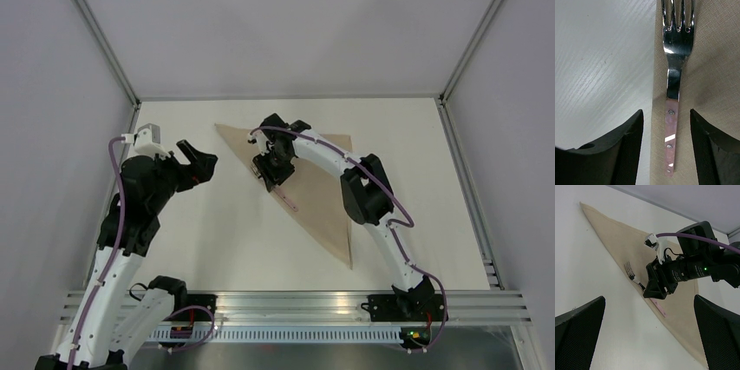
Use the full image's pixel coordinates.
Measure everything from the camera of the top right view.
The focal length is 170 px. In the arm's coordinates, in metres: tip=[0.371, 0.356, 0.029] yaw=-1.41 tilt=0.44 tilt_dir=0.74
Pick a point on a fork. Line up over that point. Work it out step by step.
Fork: at (675, 52)
Where the gripper would land: (668, 101)
Offset right in the picture ≈ 0.006 m
Offset up in the picture ≈ 0.047 m
Picture right, in the arm's axes = (cos(yaw), sin(yaw)) = (cos(-1.41), sin(-1.41)) = (0.160, -0.987)
Picture up, in the arm's axes = (-sin(yaw), cos(yaw)) = (0.987, 0.160)
Move = offset right × picture right + offset up × picture up = 0.006 × (0.160, -0.987) + 0.047 × (0.987, 0.160) = (0.047, 0.002) m
Goal = tip + move = (0.371, 0.356) + (0.047, 0.002) = (0.418, 0.358) m
Distance to move = √(0.047² + 0.002²) = 0.047 m
Lined up before moving (within 0.02 m)? 0.047 ≥ 0.02, so no
